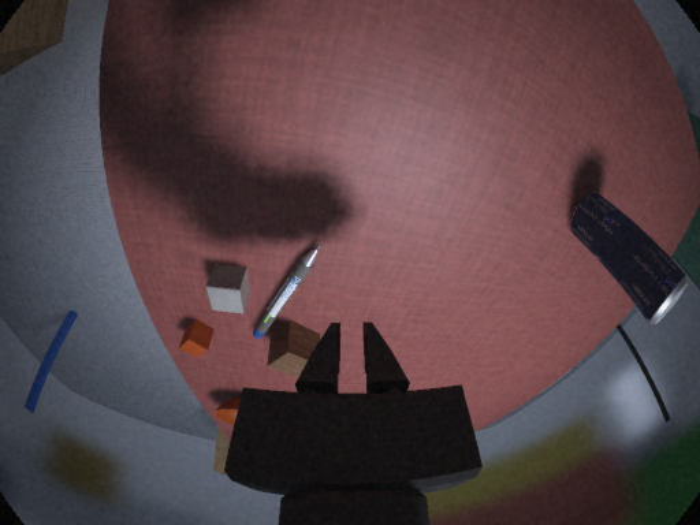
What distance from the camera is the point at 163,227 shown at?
0.17 metres

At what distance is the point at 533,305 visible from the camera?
27.9cm

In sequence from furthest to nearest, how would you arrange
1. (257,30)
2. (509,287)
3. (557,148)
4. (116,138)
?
(509,287)
(557,148)
(116,138)
(257,30)

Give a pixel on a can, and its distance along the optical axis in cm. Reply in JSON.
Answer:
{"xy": [629, 256], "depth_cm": 12.1}

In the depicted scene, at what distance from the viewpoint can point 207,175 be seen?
0.15m

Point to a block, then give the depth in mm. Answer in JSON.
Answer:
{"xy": [291, 347], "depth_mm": 223}

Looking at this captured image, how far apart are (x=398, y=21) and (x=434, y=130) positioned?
7.2 centimetres

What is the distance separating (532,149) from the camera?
15.0cm

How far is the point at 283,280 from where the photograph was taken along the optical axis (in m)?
0.21

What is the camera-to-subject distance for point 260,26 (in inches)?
3.70

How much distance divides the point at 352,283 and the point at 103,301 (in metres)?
1.68

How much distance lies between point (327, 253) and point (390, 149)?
90 mm

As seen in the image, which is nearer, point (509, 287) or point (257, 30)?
point (257, 30)

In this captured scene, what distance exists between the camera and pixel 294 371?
240mm

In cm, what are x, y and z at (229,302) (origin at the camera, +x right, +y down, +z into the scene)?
(-9.4, 3.1, 18.5)

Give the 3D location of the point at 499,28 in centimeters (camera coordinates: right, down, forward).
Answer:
(9.3, -14.6, 9.5)

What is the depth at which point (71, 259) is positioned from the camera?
81.8cm

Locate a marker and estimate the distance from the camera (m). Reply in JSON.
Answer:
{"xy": [286, 291], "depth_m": 0.205}

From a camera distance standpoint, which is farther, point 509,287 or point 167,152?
point 509,287

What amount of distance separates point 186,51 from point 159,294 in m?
0.22
